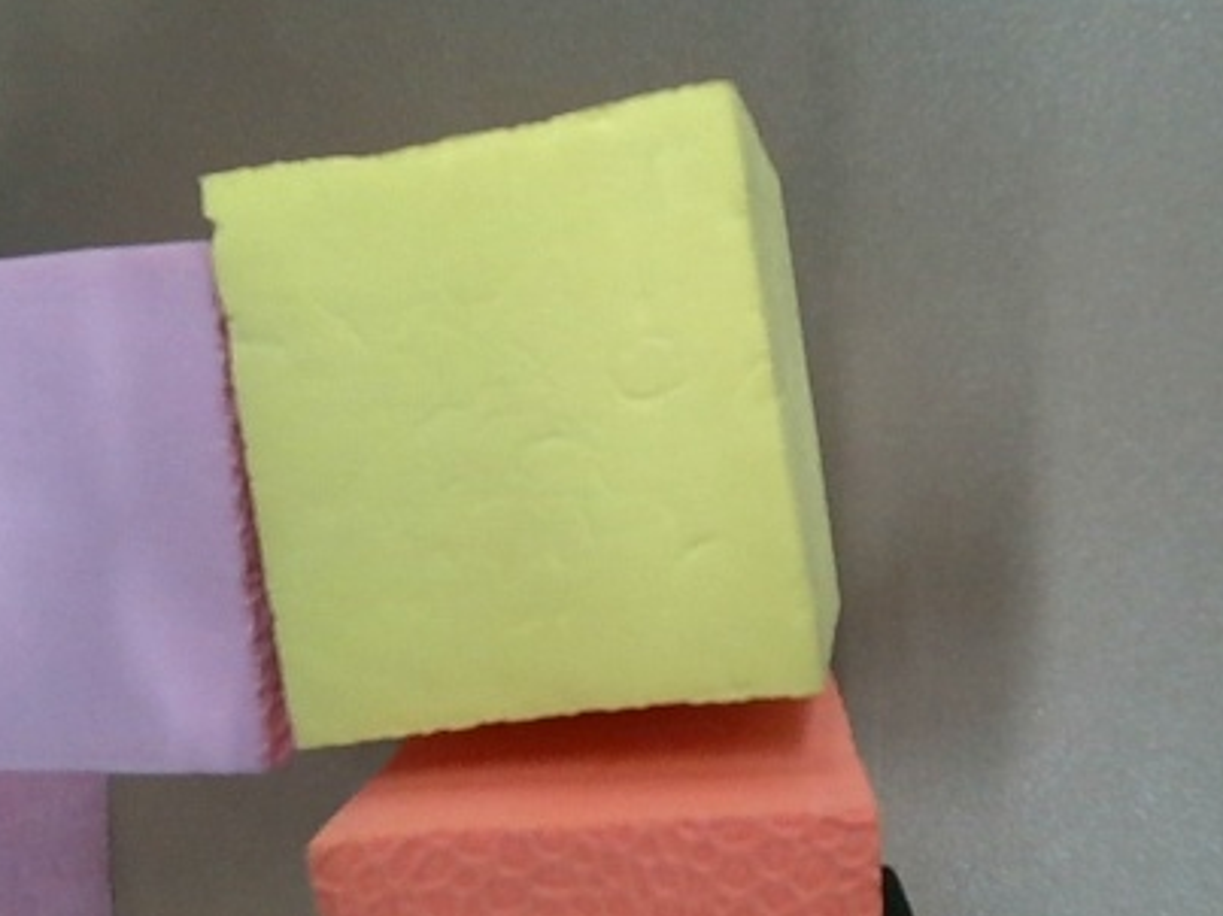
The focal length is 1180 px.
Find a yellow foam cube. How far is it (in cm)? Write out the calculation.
Position in the image: (520, 356)
Endpoints: (482, 135), (574, 710)
Span in pixels = √((574 − 482)² + (710 − 135)²) = 582 px
Real span ≈ 6.0 cm
Distance = focal length × real span / span in pixels = 1180 × 6.0 / 582 = 12.2 cm
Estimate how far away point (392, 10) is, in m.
0.18
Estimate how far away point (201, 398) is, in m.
0.13
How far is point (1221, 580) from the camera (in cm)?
17.2
